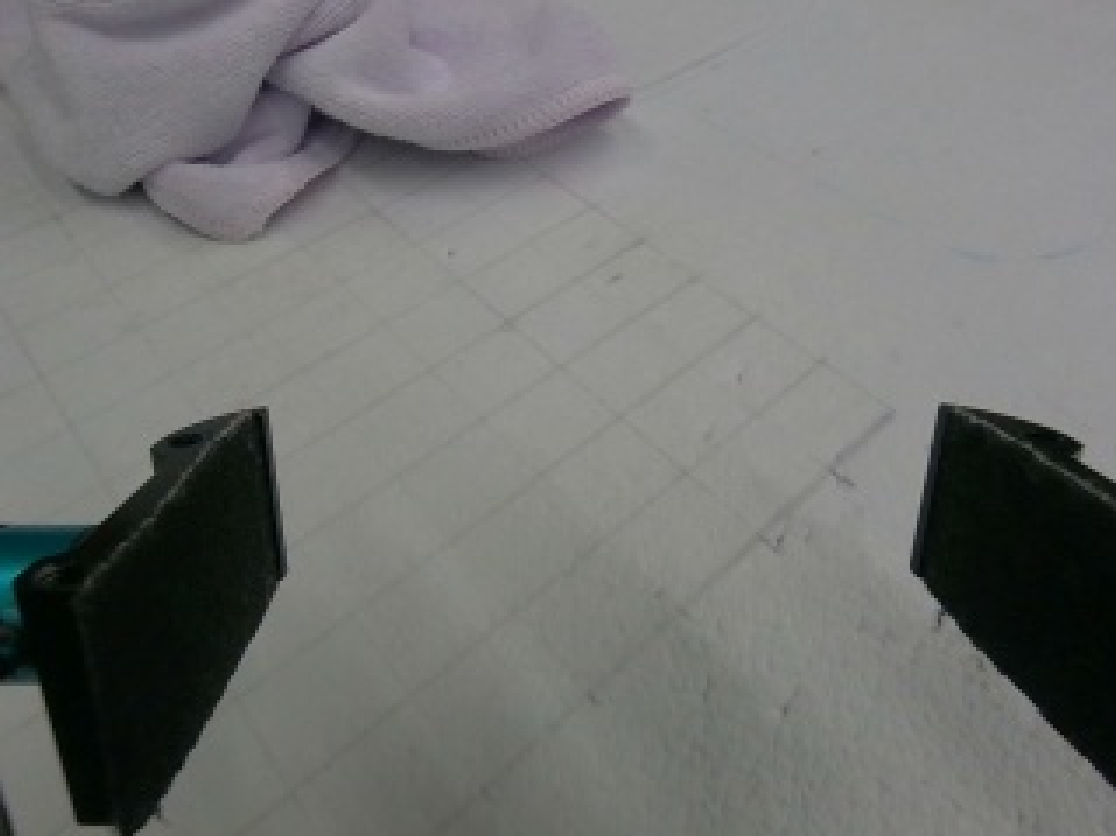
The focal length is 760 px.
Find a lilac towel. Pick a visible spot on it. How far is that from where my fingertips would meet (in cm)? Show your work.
Where the fingertips would meet: at (576, 459), depth: about 11.2 cm
Lilac towel: at (204, 96), depth: about 20.3 cm
Forward = object depth - fingertip depth = 20.3 - 11.2 = 9.1 cm
Right of the fingertips: about -9.2 cm
Down from the fingertips: about -9.2 cm
Total distance = sqrt(forward^2 + right^2 + down^2) = sqrt(9.1^2 + (-9.2)^2 + (-9.2)^2) = 15.9 cm
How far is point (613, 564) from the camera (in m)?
0.148
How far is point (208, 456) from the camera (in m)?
0.083
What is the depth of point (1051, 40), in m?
0.278
